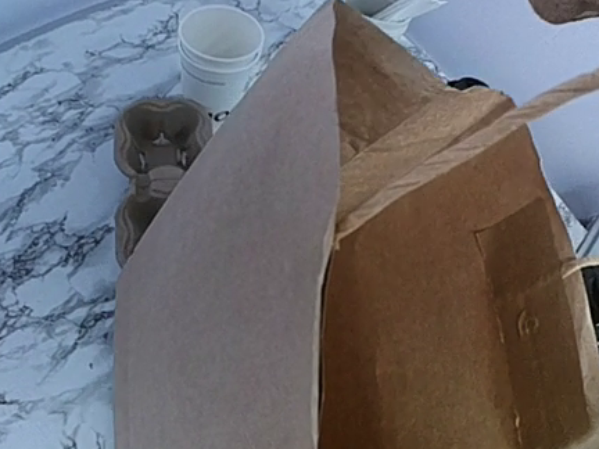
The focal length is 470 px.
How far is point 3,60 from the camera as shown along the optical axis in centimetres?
51.0

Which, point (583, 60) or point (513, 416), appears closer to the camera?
point (513, 416)

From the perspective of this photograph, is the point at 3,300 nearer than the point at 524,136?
No

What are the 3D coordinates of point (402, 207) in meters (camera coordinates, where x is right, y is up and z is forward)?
(0.055, 0.009, 0.247)

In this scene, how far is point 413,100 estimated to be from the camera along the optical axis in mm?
196

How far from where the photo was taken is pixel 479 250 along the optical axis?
224 mm

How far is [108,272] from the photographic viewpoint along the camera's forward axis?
43.6cm

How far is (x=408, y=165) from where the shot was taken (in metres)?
0.223

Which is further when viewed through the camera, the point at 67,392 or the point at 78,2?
the point at 78,2

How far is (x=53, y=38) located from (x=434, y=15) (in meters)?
0.616

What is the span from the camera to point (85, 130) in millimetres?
498

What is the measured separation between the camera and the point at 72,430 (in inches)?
14.21

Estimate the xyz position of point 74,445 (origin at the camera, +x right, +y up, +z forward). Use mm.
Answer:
(-203, -197, 355)

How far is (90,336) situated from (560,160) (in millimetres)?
724

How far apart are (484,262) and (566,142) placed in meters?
0.577

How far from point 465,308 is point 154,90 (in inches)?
18.37

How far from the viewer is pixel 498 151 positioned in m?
0.214

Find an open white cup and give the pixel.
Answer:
(219, 43)
